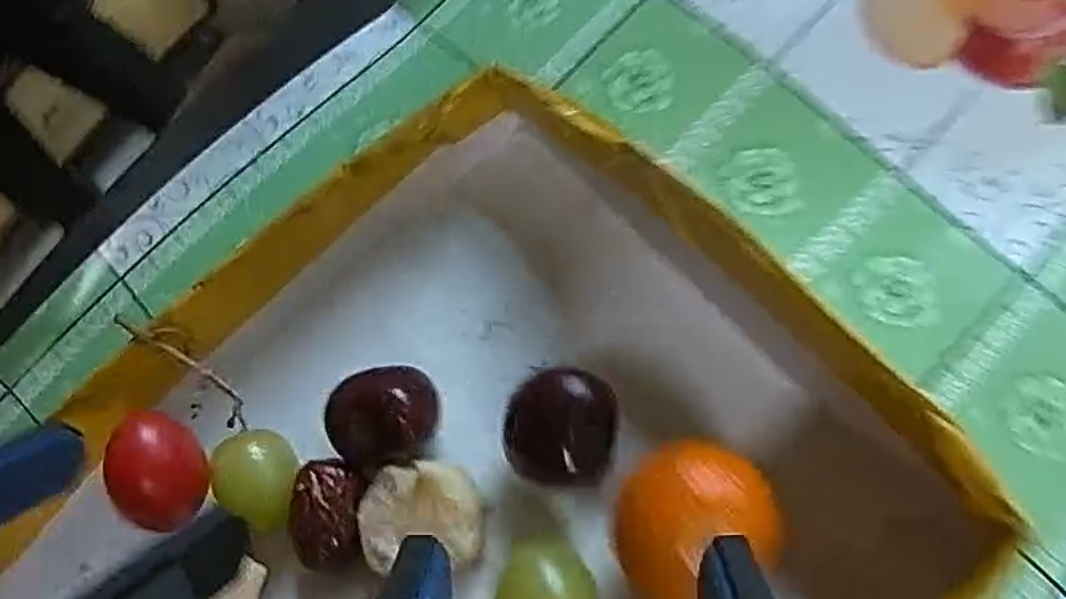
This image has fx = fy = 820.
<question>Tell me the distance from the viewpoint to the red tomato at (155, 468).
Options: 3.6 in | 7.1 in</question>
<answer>7.1 in</answer>
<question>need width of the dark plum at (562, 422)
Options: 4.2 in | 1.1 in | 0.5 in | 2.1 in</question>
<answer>1.1 in</answer>
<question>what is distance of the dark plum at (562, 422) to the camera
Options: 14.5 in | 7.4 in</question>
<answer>7.4 in</answer>
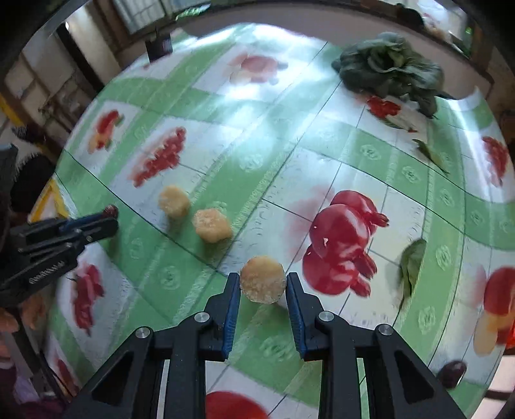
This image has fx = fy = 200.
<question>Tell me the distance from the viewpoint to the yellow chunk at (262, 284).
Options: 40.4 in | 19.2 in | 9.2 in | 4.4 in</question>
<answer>4.4 in</answer>
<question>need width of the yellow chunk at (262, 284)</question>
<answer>1.1 in</answer>
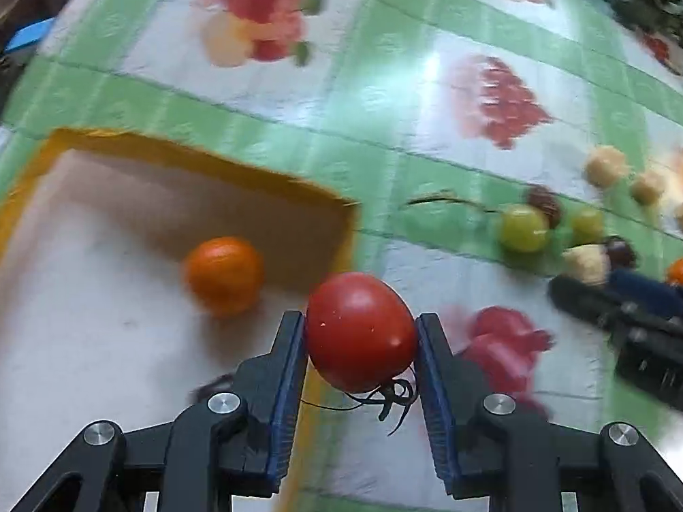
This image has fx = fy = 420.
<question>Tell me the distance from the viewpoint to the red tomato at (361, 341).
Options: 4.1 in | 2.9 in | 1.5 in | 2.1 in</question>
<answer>4.1 in</answer>
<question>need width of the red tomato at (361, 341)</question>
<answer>1.2 in</answer>
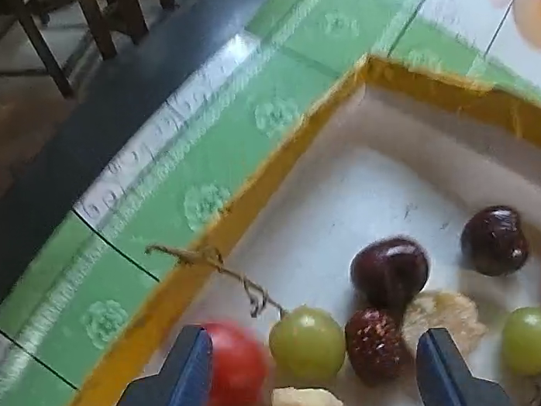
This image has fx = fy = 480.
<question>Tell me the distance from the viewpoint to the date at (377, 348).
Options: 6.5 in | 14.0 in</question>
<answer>6.5 in</answer>
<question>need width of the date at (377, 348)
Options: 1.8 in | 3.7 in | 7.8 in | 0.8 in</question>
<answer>0.8 in</answer>
